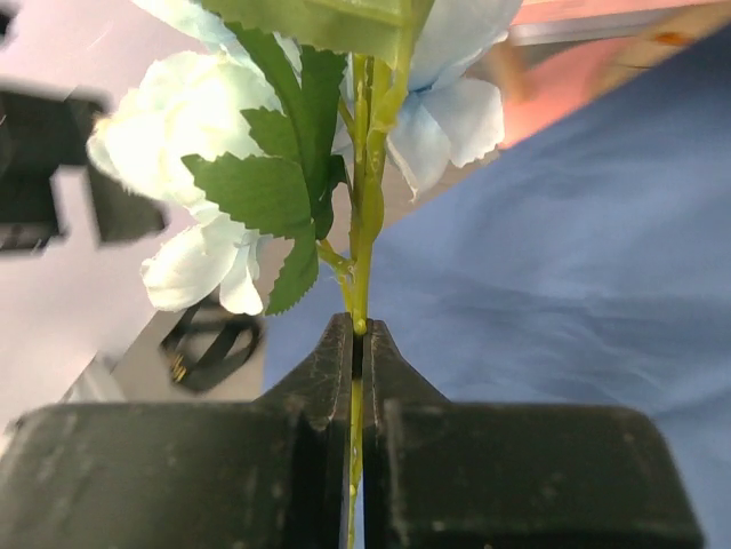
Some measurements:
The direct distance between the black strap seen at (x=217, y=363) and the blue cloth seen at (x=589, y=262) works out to forty-five centimetres.
